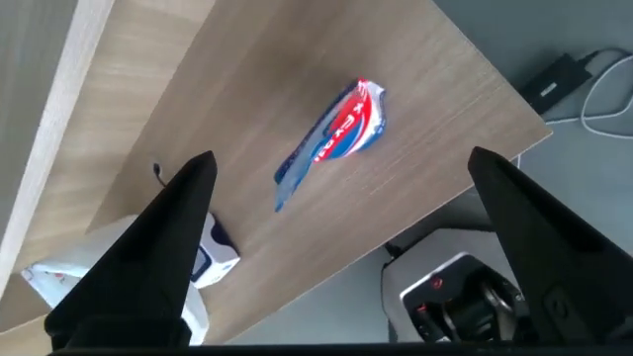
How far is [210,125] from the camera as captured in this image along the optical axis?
59.7 centimetres

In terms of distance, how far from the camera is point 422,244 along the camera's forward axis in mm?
1076

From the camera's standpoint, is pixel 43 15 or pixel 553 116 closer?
pixel 43 15

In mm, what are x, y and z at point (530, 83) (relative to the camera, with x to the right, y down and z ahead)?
(616, -268, 929)

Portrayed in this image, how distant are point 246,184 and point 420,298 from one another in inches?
29.27

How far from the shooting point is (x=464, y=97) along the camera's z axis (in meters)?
0.375

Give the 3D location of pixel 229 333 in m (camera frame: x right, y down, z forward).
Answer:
(-0.172, 0.311, 0.634)

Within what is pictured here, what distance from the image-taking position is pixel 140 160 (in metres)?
0.739

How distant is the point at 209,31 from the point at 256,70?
133mm

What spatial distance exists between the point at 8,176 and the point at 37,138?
4.92 inches

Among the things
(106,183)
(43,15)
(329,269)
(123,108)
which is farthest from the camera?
(106,183)

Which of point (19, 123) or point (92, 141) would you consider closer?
point (19, 123)

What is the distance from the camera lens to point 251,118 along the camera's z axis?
1.784ft

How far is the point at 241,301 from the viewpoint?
0.606 m

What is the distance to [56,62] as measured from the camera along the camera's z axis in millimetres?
321

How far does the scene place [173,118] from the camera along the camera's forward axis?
65.4cm

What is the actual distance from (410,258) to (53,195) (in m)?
0.992

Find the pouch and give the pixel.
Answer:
(336,133)
